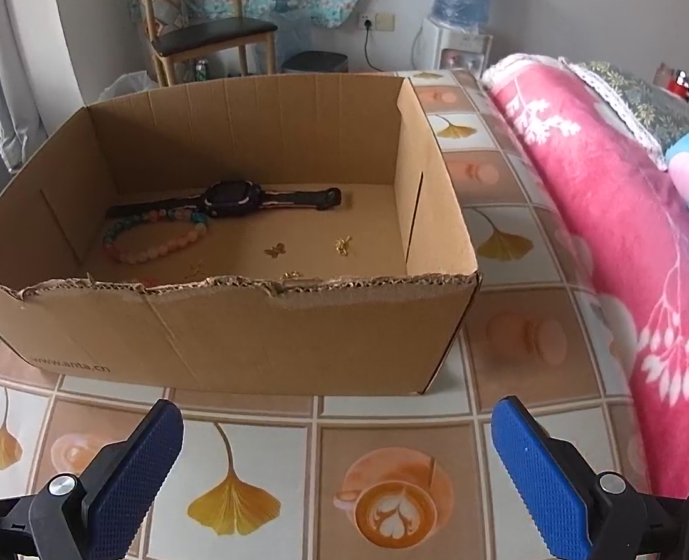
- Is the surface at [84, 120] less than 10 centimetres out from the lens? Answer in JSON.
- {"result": false}
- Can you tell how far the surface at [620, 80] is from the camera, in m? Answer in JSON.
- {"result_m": 0.440}
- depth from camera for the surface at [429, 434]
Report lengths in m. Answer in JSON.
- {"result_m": 0.206}
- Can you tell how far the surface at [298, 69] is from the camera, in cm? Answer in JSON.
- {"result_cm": 129.4}
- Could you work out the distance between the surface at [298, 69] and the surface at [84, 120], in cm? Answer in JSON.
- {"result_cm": 120.9}
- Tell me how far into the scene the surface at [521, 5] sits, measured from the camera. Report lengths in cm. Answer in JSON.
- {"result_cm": 134.0}
